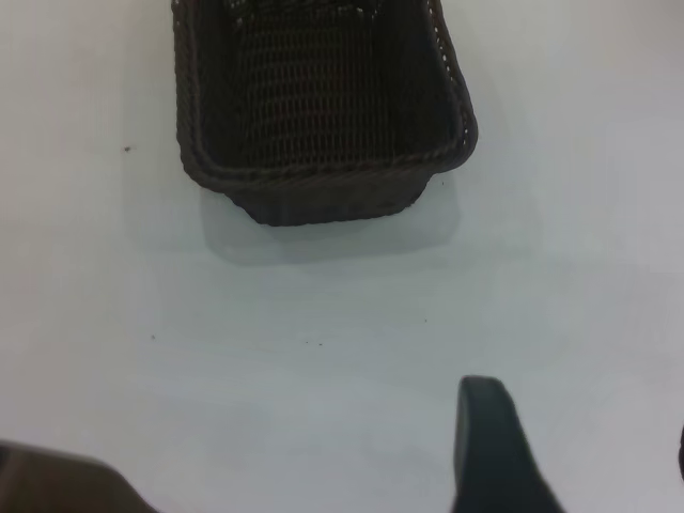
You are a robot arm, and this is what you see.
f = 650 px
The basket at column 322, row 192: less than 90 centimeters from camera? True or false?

True

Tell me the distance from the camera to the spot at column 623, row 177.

The photo places the spot at column 623, row 177 at a depth of 54.6 centimeters.

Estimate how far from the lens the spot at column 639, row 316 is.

Relative to the camera, the spot at column 639, row 316 sits at a depth of 48.3 centimeters.

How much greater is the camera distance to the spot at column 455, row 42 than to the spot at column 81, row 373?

In this image, the spot at column 455, row 42 is behind the spot at column 81, row 373 by roughly 17.6 centimeters.

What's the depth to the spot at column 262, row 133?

The spot at column 262, row 133 has a depth from the camera of 53.2 centimeters.

